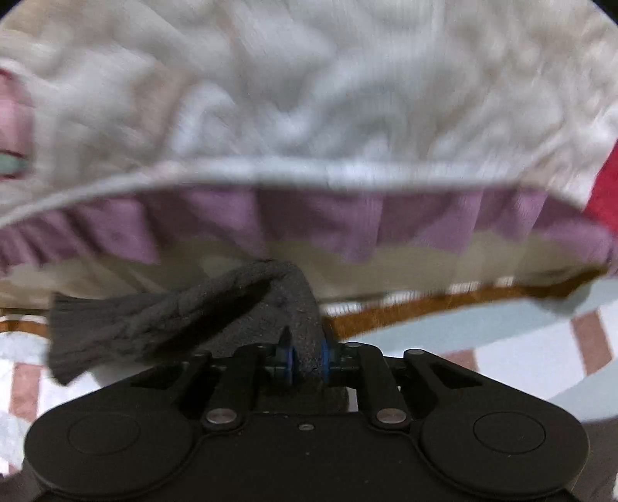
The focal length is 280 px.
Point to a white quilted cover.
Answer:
(309, 85)

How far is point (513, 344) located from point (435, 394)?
9.96 inches

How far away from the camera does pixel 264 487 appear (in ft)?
0.127

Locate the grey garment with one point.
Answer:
[185, 321]

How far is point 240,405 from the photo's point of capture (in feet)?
0.206

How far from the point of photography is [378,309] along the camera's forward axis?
268 millimetres

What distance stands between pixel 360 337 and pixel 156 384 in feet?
0.688

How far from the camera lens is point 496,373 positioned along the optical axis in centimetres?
22.1

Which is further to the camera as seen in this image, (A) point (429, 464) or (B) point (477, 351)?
(B) point (477, 351)

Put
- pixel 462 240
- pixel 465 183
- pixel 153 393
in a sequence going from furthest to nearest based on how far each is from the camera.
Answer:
1. pixel 462 240
2. pixel 465 183
3. pixel 153 393

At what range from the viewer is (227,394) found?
6.7cm

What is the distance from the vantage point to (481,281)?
0.254 m

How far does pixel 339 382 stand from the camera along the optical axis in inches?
3.73

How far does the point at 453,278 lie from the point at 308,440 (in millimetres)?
237

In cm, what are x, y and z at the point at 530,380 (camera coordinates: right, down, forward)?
(22.3, 11.3, 21.0)

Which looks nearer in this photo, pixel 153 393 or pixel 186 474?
pixel 186 474

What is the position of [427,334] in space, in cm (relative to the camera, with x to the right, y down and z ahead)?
(11.5, 6.4, 25.5)

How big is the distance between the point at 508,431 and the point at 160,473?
7.0 centimetres

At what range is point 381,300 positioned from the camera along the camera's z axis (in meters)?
0.259

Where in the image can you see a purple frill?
(309, 216)
